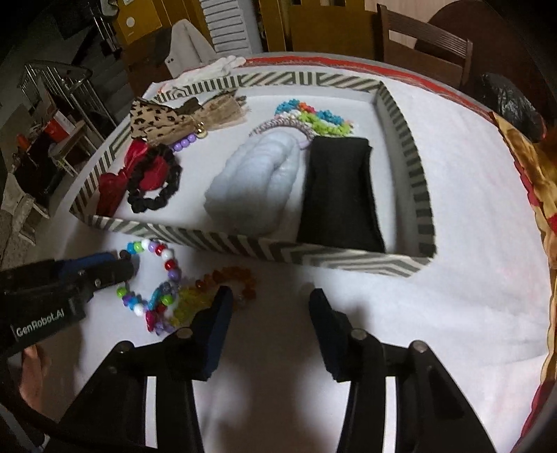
The depth of point column 422, row 88 is 9 inches.
Between point column 192, row 159 and point column 330, row 414, the more distant from the lens is point column 192, row 159.
In camera coordinates, point column 403, row 229 has a depth of 5 inches.
The estimated depth of point column 379, row 293 from the camera is 5 inches.
The scene depth at point column 191, row 150 is 8 inches.
Point column 235, row 105 lies at roughly 8 inches from the camera.
The distance from point column 403, row 229 to point column 379, row 293 is 2 inches.
A string stretched from point column 235, row 105 to point column 422, row 88 would measure 13 inches.
